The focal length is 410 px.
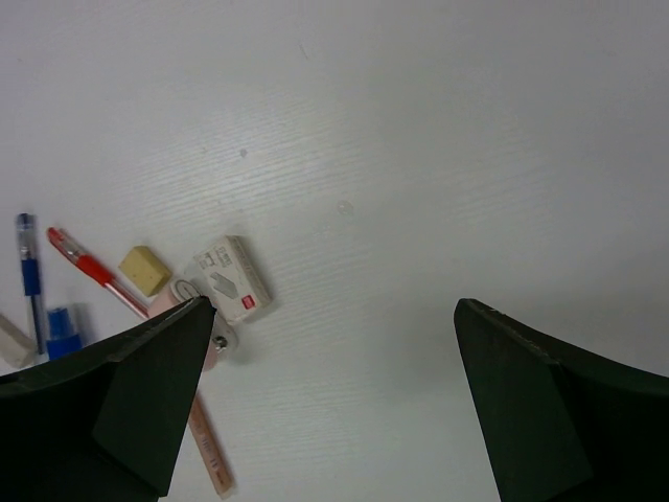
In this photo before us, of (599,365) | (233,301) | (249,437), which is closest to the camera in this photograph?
(599,365)

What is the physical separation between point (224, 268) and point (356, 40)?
0.171 metres

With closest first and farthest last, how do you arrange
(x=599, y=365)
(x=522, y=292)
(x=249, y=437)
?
1. (x=599, y=365)
2. (x=522, y=292)
3. (x=249, y=437)

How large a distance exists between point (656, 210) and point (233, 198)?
261mm

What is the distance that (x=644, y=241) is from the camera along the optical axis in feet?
0.773

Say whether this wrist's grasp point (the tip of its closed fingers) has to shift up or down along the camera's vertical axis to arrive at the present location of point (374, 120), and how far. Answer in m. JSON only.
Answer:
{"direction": "up", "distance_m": 0.103}

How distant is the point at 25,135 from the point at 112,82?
89mm

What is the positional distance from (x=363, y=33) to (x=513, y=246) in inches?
6.42

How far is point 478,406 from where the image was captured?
4.93 inches

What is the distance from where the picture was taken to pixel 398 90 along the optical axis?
10.17 inches

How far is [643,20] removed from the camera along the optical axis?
8.93 inches

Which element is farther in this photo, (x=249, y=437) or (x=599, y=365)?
(x=249, y=437)

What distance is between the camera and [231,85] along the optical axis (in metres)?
0.281

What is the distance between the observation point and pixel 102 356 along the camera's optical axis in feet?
0.294

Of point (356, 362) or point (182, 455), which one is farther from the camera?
point (182, 455)

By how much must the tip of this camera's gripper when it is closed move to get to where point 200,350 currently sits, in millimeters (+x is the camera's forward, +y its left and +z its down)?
(-11, 44, 13)

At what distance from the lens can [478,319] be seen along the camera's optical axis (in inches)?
4.87

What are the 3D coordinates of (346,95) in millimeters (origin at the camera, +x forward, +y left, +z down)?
(266, -10, -99)

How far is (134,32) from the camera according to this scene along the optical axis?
0.293 metres

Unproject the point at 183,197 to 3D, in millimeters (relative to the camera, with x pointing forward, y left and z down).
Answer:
(296, 106, -38)

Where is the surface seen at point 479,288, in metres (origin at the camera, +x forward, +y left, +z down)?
(0.258, -0.093, 0.024)

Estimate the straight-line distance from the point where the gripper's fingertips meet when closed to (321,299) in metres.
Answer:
0.132

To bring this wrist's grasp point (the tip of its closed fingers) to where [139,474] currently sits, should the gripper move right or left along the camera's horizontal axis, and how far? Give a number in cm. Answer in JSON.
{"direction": "left", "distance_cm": 4.5}

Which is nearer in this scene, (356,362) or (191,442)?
(356,362)

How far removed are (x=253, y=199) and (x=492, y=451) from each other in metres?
0.217

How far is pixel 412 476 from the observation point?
0.911 ft

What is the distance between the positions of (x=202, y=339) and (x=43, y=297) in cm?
26.8
